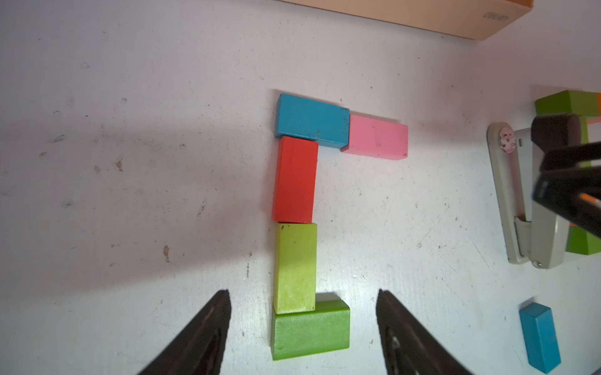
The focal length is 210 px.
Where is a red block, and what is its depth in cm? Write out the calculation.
Position in the image: (295, 180)
Opposite edges: (275, 178), (315, 182)
Size in the image = sqrt((315 - 275)**2 + (182 - 178)**2) = 40 px
Real size ~ 3.0 cm
Depth = focal length * real size / size in the image = 210 * 3.0 / 40 = 15.8 cm
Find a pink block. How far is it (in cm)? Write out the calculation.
Position in the image: (375, 138)
Opposite edges: (373, 157), (381, 120)
Size in the image = sqrt((381 - 373)**2 + (157 - 120)**2) = 38 px
Real size ~ 3.1 cm
Depth = focal length * real size / size in the image = 210 * 3.1 / 38 = 17.1 cm
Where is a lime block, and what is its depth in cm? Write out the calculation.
Position in the image: (295, 267)
Opposite edges: (275, 268), (316, 269)
Size in the image = sqrt((316 - 275)**2 + (269 - 268)**2) = 41 px
Real size ~ 3.0 cm
Depth = focal length * real size / size in the image = 210 * 3.0 / 41 = 15.4 cm
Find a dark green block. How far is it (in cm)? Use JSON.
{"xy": [311, 331], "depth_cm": 15.4}
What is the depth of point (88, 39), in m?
0.14
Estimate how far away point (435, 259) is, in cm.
20.5
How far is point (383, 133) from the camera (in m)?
0.18
